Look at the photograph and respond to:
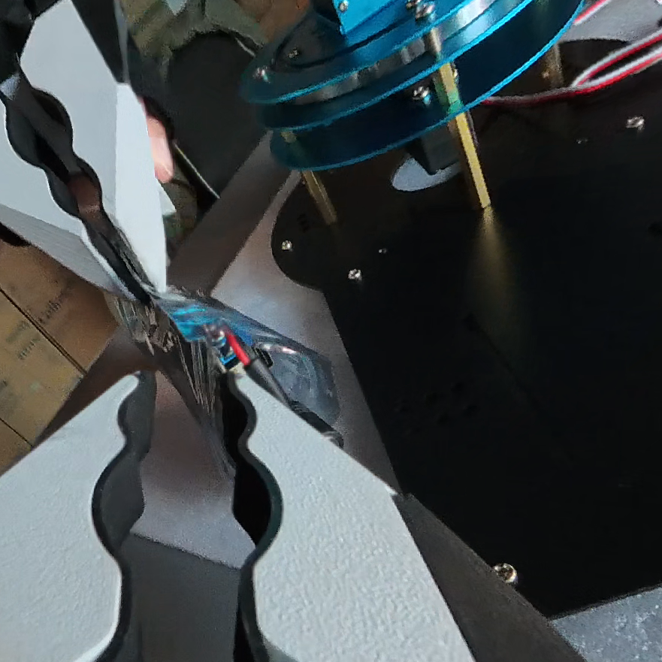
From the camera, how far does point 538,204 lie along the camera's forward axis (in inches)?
9.46

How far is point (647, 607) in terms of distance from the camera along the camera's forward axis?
0.133 m

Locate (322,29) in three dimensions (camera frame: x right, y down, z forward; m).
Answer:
(-0.008, -0.110, 0.258)

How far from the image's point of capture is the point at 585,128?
26.3cm

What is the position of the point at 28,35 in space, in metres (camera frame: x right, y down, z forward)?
(-0.104, -0.098, 0.205)

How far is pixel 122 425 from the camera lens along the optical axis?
10.4cm

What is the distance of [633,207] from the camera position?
21.9 centimetres

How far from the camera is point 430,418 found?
18.5 cm

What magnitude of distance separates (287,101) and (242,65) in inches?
63.00

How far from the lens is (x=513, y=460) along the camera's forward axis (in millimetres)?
164

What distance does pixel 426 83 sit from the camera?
0.767 feet

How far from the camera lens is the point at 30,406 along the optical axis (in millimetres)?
2363

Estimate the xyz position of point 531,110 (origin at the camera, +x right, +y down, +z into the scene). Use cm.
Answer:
(7.5, -8.4, 29.0)
